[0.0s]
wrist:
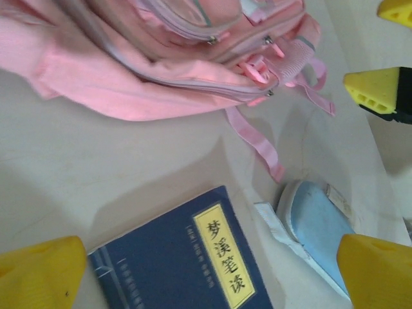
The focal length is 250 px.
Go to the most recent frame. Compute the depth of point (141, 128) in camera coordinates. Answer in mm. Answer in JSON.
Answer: {"estimate_mm": 228}
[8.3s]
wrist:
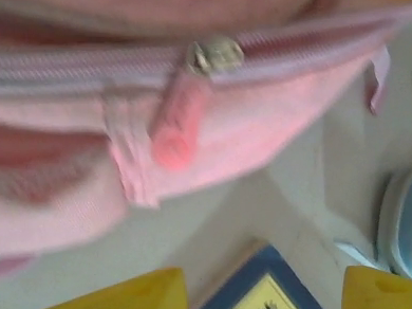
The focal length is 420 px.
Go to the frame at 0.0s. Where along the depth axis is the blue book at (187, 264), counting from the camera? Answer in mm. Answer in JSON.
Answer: {"estimate_mm": 210}
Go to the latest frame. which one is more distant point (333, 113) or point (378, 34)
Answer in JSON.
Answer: {"estimate": "point (333, 113)"}
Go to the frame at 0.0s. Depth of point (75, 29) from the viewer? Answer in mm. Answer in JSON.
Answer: {"estimate_mm": 149}
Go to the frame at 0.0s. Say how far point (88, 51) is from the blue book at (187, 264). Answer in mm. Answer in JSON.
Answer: {"estimate_mm": 174}
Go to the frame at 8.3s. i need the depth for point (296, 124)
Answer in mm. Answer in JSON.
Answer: {"estimate_mm": 154}
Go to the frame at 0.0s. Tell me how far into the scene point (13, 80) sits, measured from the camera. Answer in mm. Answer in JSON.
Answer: {"estimate_mm": 177}
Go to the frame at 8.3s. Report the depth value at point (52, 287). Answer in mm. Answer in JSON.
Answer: {"estimate_mm": 217}
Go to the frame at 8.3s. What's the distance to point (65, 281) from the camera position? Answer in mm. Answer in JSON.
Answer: {"estimate_mm": 220}
